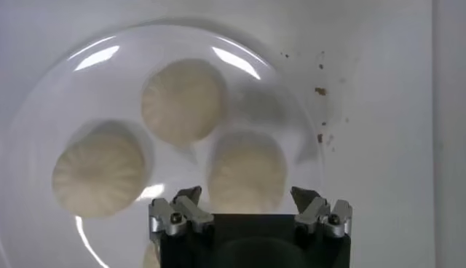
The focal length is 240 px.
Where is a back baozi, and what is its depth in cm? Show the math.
Position in the image: (246, 174)
Endpoints: (208, 178), (285, 178)
Size in pixels = 285 − 208 = 77 px
Physical size ≈ 8.4 cm
Depth = focal length × physical size / size in pixels = 240 × 8.4 / 77 = 26.2 cm
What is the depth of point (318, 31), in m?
0.275
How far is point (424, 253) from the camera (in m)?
0.289
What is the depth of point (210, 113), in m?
0.251
